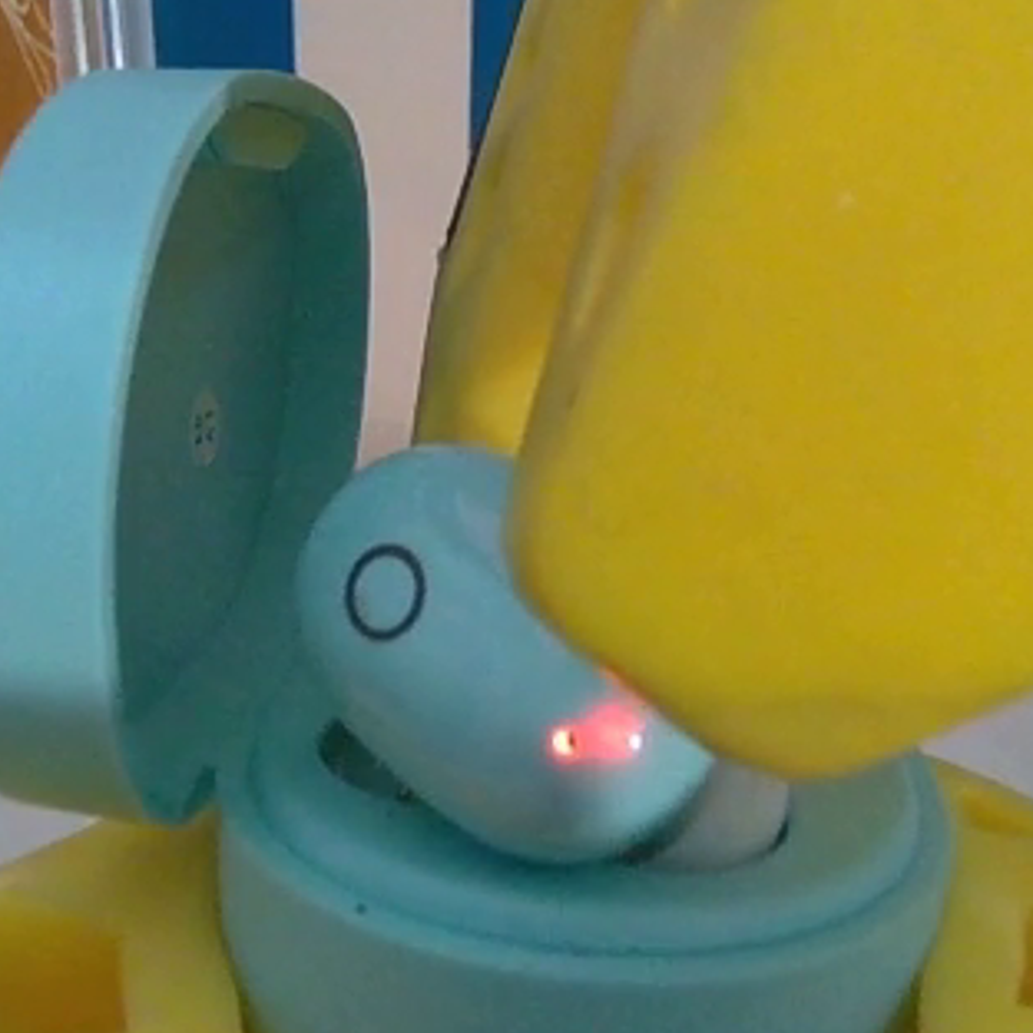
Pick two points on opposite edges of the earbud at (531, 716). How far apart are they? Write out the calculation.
Actual span ≈ 2.2 cm
Endpoints: (342, 493), (652, 859)
Span in pixels = √((652 - 342)² + (859 - 493)²) = 480 px
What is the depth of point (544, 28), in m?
0.094
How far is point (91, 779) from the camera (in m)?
0.066
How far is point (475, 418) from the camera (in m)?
0.079
